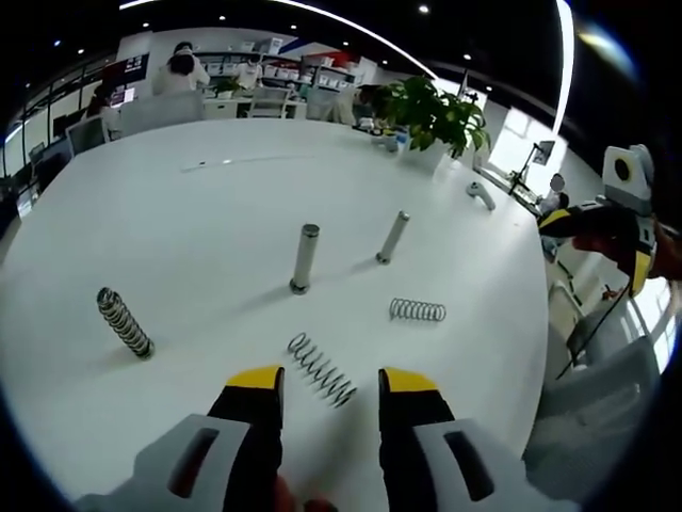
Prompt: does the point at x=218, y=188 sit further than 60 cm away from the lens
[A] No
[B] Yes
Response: A

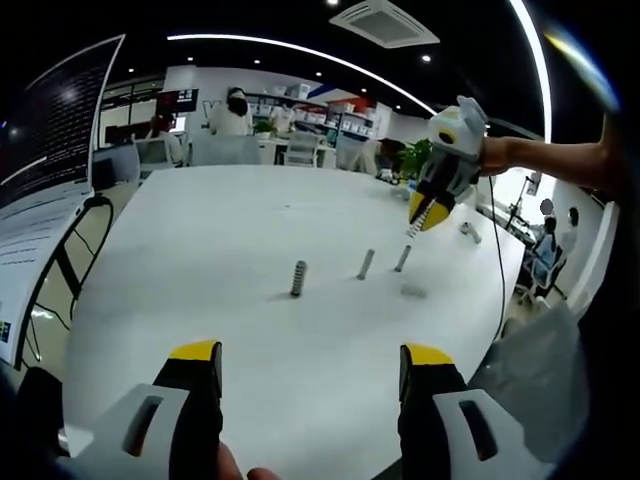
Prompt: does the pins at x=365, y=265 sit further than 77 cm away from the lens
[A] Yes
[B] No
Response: B

